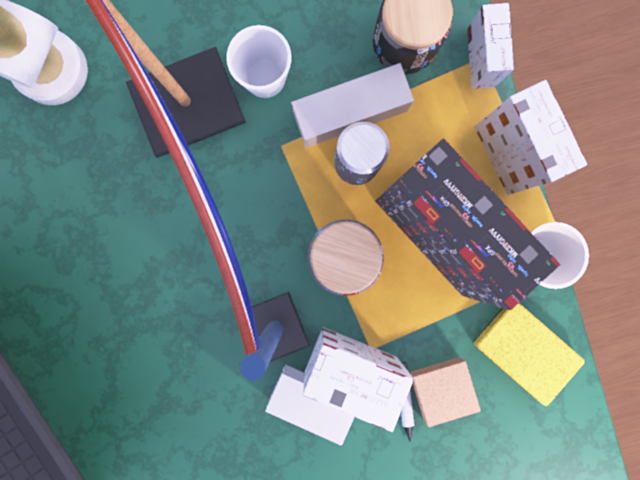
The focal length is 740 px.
<question>What's the z-distance of pixel <580, 33> from the camera? Answer in a sentence.</question>
<answer>The depth of pixel <580, 33> is 1.511 metres.</answer>
<question>Could you check which is nearer to the camera, the box at <490, 46> or pixel <599, 351>? Answer in a sentence.</question>
<answer>Comparing how far the box at <490, 46> and pixel <599, 351> are from the camera, the nearer is the box at <490, 46>.</answer>
<question>What's the range from the camera to the sponge at <528, 353>? Answer in a sentence.</question>
<answer>In this image, the depth of the sponge at <528, 353> is roughly 0.849 metres.</answer>
